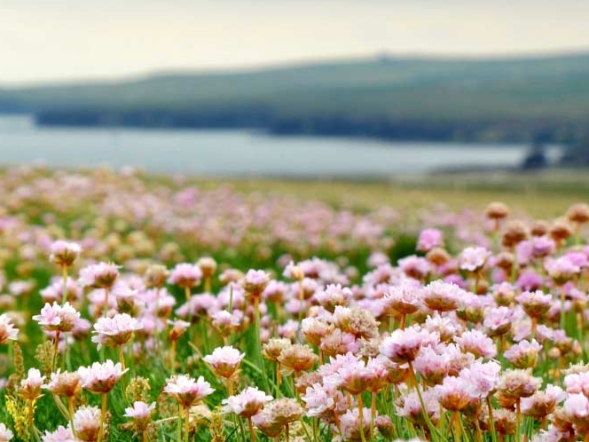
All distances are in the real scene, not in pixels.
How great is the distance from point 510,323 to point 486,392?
45.8 inches

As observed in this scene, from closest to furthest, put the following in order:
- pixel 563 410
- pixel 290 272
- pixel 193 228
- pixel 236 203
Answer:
pixel 563 410 → pixel 290 272 → pixel 193 228 → pixel 236 203

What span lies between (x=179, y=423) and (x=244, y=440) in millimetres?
672

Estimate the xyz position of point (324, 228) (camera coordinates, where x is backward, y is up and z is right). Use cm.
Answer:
(-1388, -8, 30)

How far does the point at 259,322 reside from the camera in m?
5.74

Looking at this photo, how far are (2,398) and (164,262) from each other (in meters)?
4.58

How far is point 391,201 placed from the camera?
24.9m

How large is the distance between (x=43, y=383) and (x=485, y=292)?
9.03ft

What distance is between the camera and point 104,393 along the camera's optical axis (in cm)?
349

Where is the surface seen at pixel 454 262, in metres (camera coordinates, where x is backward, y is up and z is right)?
(-6.17, -0.19, 0.71)

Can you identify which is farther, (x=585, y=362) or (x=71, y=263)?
(x=585, y=362)

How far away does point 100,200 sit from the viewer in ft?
49.5

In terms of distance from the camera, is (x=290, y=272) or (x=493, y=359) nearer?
(x=493, y=359)

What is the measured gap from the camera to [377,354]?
3.93 m

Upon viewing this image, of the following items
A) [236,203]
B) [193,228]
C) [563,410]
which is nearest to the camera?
[563,410]

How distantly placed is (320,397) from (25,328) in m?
4.42

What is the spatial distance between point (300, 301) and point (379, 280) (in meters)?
0.59

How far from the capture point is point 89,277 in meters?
4.57

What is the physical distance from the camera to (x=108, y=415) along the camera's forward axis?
463cm

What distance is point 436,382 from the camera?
12.4ft

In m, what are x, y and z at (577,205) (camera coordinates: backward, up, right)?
(-6.48, 0.07, 1.31)

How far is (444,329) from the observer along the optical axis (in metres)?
4.07

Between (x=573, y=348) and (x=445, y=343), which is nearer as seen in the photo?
(x=445, y=343)
